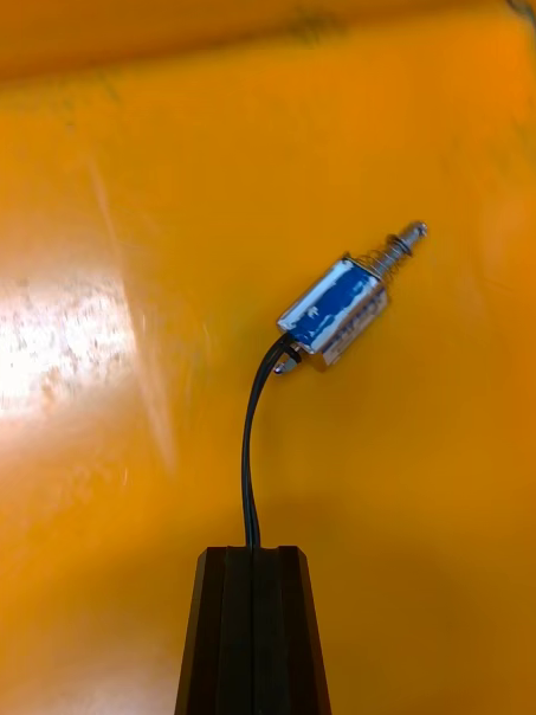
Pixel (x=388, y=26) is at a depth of 14.6 cm.
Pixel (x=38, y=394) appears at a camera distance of 12.9 cm.
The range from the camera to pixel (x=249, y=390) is 13.9 cm.
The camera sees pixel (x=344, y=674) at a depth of 14.3 cm.
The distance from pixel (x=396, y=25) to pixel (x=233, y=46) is 5.4 cm.
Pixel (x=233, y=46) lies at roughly 13.9 cm from the camera.
